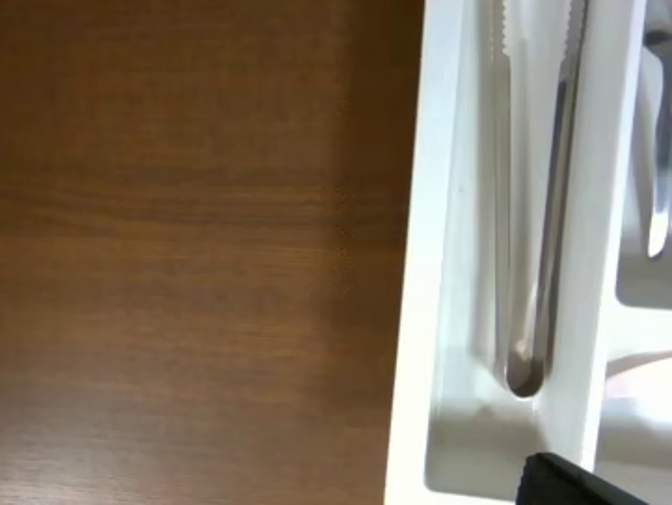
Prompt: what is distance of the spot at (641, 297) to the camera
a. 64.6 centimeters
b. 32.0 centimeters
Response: b

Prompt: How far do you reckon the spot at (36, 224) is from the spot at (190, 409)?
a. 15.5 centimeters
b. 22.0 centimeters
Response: a

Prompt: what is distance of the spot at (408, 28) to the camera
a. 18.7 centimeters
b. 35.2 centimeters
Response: b

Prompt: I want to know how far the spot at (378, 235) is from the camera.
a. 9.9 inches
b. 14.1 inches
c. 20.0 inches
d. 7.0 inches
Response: b

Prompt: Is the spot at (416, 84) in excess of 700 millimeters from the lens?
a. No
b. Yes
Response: a

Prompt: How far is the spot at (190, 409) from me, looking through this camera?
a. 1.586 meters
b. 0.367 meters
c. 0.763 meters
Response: b

